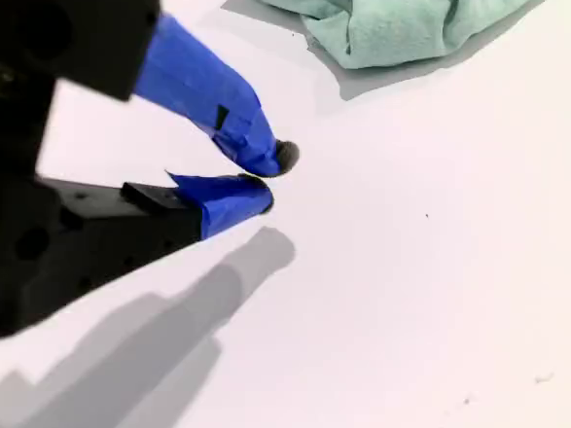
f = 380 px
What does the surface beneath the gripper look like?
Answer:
It is a plain, whitish surface with a few small dark specks or marks.
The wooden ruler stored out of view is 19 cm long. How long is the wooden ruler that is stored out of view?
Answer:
The wooden ruler is 19 cm long.
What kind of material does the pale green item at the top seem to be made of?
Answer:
It seems to be made of soft fabric.
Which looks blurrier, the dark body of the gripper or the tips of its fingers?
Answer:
The dark body of the gripper looks blurrier than the fingertips.
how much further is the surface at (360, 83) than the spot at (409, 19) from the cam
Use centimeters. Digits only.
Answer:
2.2
